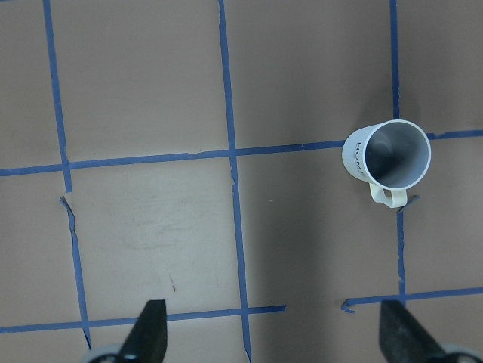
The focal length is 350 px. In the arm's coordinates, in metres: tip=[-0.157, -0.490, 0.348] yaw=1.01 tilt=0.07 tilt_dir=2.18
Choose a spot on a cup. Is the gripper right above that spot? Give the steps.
Cup: at (386, 154)
Spot straight below the gripper: (247, 210)
Gap right in the image ≈ 0.200 m
Gap up in the image ≈ 0.078 m
Image right, in the arm's axes = (cos(yaw), sin(yaw)) = (cos(1.01), sin(1.01)) = (0.532, 0.847)
Image up, in the arm's axes = (-sin(yaw), cos(yaw)) = (-0.847, 0.532)
Move = gap right × image right + gap up × image up = 0.200 × (0.532, 0.847) + 0.078 × (-0.847, 0.532) = (0.040, 0.211) m
New position = tip + move = (-0.157, -0.490) + (0.040, 0.211) = (-0.117, -0.279) m
Distance to move = √(0.040² + 0.211²) = 0.215 m
Lined up (within 0.02 m)? 0.215 ≥ 0.02, so no
